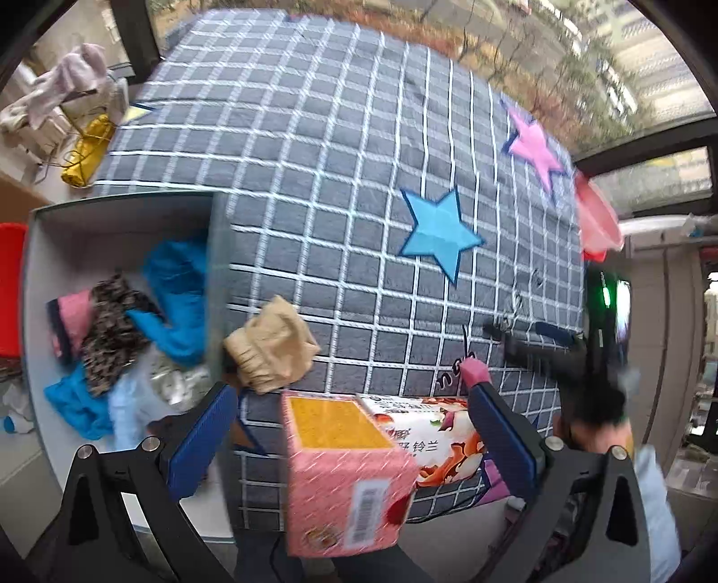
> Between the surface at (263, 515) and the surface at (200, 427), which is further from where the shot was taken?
the surface at (263, 515)
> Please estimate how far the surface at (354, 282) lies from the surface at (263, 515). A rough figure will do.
approximately 30 cm
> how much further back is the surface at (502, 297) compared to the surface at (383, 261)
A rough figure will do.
approximately 5 cm
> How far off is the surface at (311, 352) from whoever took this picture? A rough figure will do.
approximately 27 cm
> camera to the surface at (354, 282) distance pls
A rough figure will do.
approximately 29 cm
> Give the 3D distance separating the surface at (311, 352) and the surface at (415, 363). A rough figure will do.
approximately 12 cm
